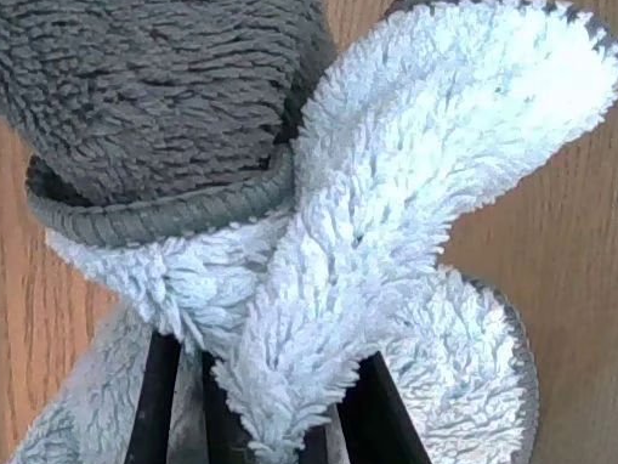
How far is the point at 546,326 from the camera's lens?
1.740 feet

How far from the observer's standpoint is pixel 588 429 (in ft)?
1.83

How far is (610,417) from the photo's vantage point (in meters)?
0.56

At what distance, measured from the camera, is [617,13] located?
0.47 meters

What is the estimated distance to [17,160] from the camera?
1.467ft
